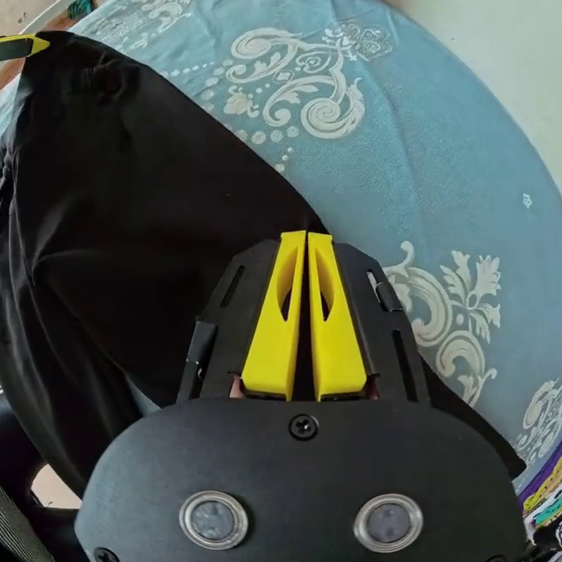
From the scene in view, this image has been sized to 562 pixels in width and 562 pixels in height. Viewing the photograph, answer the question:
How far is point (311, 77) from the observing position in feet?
0.725

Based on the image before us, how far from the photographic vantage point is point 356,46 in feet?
0.698

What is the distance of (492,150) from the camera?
0.665 ft

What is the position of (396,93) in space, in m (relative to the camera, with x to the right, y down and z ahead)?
(0.136, -0.219, 0.209)

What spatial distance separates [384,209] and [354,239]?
4.4 cm

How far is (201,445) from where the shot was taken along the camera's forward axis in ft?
0.157

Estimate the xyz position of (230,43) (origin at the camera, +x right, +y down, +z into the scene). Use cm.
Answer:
(-7.8, -31.5, 22.3)

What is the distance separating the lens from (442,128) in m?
0.205

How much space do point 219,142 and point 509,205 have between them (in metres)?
0.341

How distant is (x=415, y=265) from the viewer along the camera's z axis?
8.14 inches

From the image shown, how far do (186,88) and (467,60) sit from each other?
1.442ft

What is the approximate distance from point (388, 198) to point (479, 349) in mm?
189

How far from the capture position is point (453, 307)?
0.661 feet

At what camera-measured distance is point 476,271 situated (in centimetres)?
20.1

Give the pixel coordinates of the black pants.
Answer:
[129, 182]
